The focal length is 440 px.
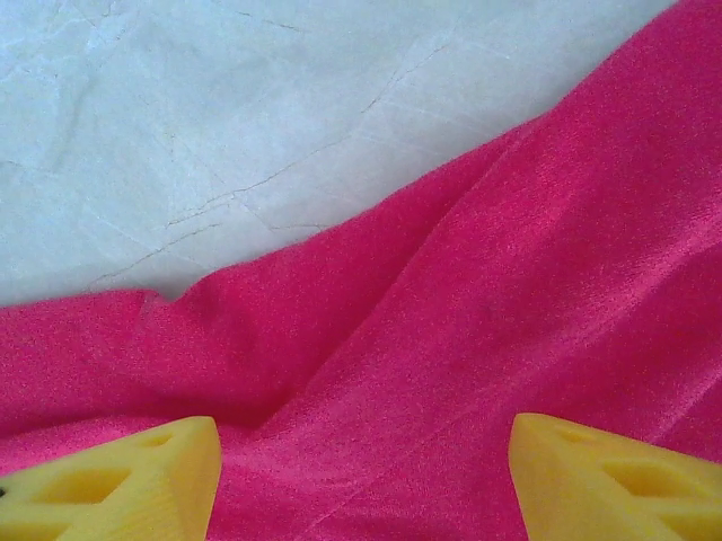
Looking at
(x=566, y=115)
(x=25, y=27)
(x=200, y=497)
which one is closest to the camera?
(x=200, y=497)

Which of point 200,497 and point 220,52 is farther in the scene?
point 220,52

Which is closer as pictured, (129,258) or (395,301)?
(395,301)

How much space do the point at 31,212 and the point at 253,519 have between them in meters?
0.151

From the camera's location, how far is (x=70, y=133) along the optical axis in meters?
0.162

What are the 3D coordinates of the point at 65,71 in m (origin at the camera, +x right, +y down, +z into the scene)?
(-0.103, -0.071, 0.156)

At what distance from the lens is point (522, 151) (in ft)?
0.415

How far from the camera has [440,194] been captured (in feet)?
0.449

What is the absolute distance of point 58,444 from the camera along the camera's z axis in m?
0.172

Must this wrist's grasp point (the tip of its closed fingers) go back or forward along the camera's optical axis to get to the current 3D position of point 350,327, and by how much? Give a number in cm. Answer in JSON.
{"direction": "forward", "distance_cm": 6.1}

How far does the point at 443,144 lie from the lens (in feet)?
0.444

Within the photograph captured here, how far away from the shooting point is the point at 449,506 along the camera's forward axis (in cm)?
16.1

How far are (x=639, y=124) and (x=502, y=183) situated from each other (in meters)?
0.039

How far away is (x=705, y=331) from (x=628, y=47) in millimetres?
85

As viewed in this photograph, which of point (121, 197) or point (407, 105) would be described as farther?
point (121, 197)

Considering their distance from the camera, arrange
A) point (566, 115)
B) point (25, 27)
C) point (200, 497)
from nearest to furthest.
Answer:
point (200, 497) → point (566, 115) → point (25, 27)

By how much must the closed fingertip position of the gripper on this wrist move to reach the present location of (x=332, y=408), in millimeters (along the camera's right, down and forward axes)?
(-10, 11, 58)

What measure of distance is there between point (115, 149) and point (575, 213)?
0.157 m

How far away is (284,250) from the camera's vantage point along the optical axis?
154 mm

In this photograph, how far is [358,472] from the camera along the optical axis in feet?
0.526

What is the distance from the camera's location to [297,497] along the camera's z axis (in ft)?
0.557

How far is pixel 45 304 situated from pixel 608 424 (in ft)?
0.707

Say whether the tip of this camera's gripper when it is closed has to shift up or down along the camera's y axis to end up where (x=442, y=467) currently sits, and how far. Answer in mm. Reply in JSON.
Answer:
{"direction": "down", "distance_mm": 34}

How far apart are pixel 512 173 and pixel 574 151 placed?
18 millimetres

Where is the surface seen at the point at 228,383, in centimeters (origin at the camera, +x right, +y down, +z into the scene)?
(-4.7, 4.1, 16.4)

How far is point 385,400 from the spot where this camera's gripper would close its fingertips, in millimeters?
57

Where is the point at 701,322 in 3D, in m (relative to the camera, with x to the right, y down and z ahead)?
(0.103, 0.015, 0.130)
